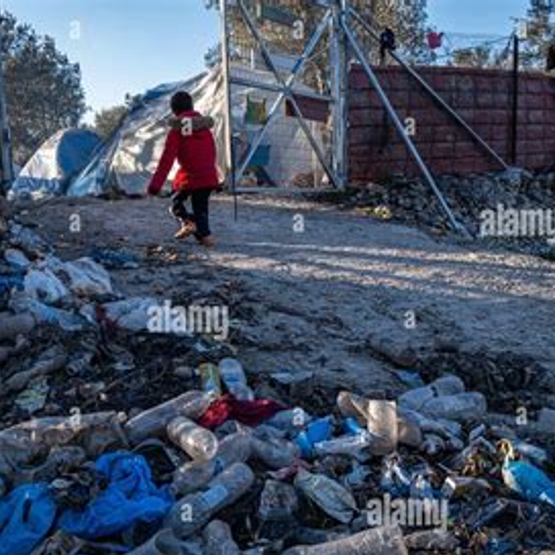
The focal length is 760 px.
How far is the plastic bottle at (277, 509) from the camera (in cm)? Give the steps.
Endpoints: (280, 480), (273, 539)
Actual size: about 26.8 cm
Size in pixels = sqrt((280 - 273)^2 + (539 - 480)^2) = 59 px
Depth = focal length * actual size / size in pixels = 760 * 26.8 / 59 = 345.2 cm
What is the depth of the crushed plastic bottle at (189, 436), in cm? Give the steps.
Endpoints: (172, 420), (214, 456)
Actual size: about 28.3 cm
Size in pixels = sqrt((214 - 172)^2 + (456 - 420)^2) = 55 px
Depth = focal length * actual size / size in pixels = 760 * 28.3 / 55 = 391.1 cm
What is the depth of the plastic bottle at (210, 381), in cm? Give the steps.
Endpoints: (207, 362), (213, 396)
Actual size: about 21.1 cm
Size in pixels = sqrt((213 - 207)^2 + (396 - 362)^2) = 35 px
Depth = focal length * actual size / size in pixels = 760 * 21.1 / 35 = 458.2 cm
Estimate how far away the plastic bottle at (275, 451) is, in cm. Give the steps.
Endpoints: (252, 451), (299, 458)
Actual size: about 24.1 cm
Size in pixels = sqrt((299 - 252)^2 + (458 - 451)^2) = 48 px
Depth = focal length * actual size / size in pixels = 760 * 24.1 / 48 = 381.6 cm
